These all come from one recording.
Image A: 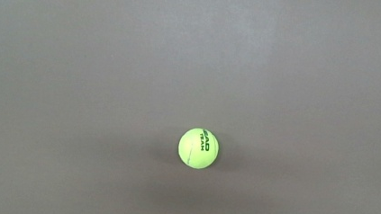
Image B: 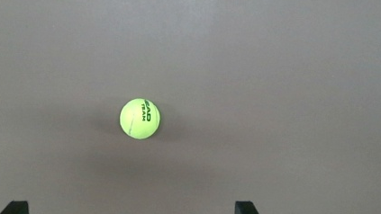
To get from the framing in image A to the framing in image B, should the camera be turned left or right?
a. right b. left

a

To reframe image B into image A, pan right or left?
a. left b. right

a

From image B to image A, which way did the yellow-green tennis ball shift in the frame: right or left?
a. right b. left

a

